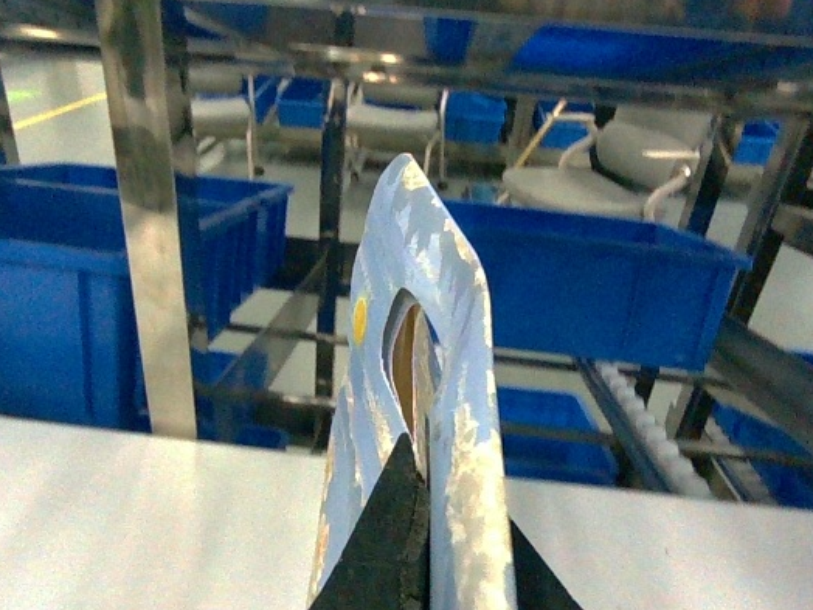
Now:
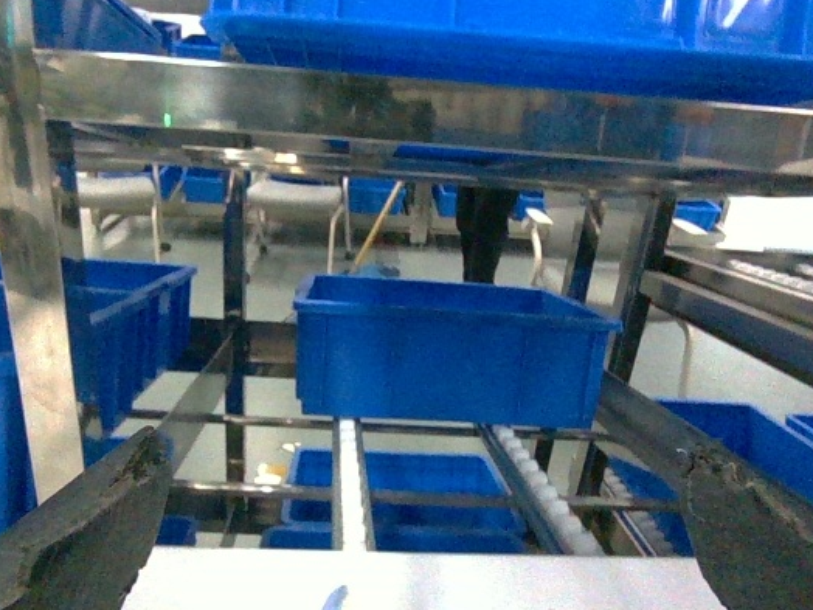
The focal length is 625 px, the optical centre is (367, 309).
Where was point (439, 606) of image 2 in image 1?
[541, 532]
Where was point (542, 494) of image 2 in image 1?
[648, 433]
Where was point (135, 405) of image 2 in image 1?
[233, 318]
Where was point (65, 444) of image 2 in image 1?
[173, 343]
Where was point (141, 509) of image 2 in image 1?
on the gripper
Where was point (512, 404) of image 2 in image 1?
[618, 339]
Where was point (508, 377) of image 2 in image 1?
[615, 311]
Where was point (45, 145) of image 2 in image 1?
[159, 25]
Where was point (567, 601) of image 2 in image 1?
[679, 541]
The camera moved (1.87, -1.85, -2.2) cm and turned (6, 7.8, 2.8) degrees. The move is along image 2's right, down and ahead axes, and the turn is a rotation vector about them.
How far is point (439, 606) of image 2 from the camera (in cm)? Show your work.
In image 1: (541, 532)
Lens distortion: small
Corrected for the turn = (541, 532) rotated by (-6, -7.8, -2.8) degrees = (470, 594)
Parallax in x = 470 - 439 = 31 px
Pixels from centre = 470 - 367 = 103 px
Depth = (focal length * move right - pixels from centre * move ahead) / parallax = (625 * 1.87 - 103 * (-2.2)) / 31 = (1168.75 - (-226.6)) / 31 = 1395.35 / 31 = 45.0 cm
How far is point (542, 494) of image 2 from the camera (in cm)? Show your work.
In image 1: (648, 433)
Lens distortion: small
Corrected for the turn = (648, 433) rotated by (-6, -7.8, -2.8) degrees = (564, 483)
Parallax in x = 564 - 542 = 22 px
Pixels from centre = 564 - 367 = 197 px
Depth = (focal length * move right - pixels from centre * move ahead) / parallax = (625 * 1.87 - 197 * (-2.2)) / 22 = (1168.75 - (-433.4)) / 22 = 1602.15 / 22 = 72.8 cm
